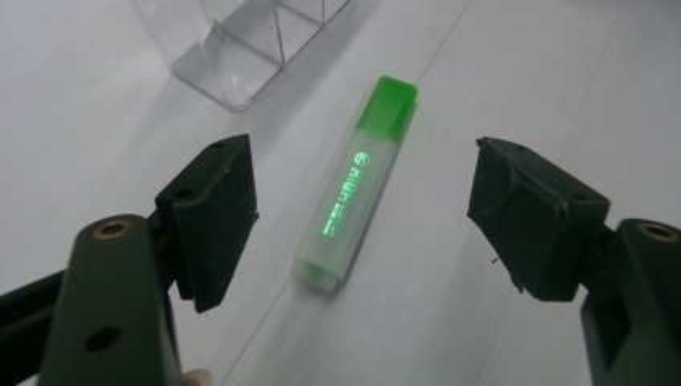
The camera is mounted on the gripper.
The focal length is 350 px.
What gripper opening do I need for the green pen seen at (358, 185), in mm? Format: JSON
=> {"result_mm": 26}
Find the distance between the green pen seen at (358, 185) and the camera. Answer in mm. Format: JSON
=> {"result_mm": 169}
